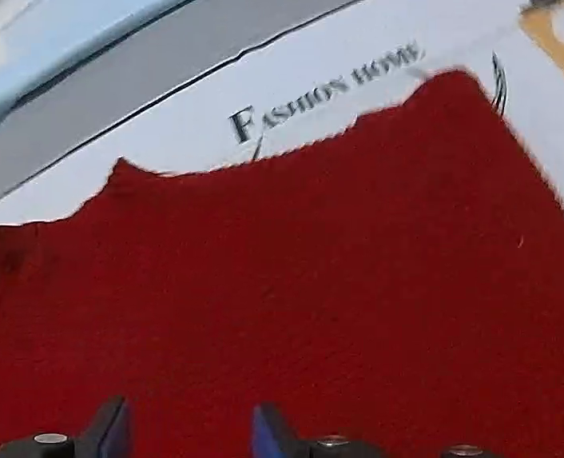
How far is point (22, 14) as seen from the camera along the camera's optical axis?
53.7 centimetres

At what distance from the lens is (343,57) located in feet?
1.17

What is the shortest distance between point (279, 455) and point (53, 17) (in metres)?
0.52

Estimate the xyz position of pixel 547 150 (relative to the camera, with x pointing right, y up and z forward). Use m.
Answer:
(0.131, 0.039, 0.271)

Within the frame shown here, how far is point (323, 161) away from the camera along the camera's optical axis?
0.931ft

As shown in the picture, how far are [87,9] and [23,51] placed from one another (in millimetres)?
71

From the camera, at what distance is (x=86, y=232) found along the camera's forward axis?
1.074ft

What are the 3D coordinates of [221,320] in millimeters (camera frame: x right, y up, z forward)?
(-26, -40, 256)

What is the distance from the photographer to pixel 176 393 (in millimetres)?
239

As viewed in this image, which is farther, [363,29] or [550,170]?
[363,29]

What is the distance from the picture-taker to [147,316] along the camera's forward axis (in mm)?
274

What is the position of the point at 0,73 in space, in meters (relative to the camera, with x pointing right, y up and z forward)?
(-0.253, 0.147, 0.493)

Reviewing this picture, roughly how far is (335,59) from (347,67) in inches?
0.47

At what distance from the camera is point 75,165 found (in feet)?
1.31

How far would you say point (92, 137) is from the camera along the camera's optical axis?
410mm

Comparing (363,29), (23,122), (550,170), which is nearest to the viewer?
(550,170)

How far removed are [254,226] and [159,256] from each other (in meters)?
0.05

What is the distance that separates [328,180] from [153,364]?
4.52 inches

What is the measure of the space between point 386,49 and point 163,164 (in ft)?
0.51

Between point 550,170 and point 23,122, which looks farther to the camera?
point 23,122

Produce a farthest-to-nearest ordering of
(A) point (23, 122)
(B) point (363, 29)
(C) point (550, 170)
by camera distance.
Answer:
(A) point (23, 122) > (B) point (363, 29) > (C) point (550, 170)

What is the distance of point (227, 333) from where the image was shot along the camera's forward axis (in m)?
0.25
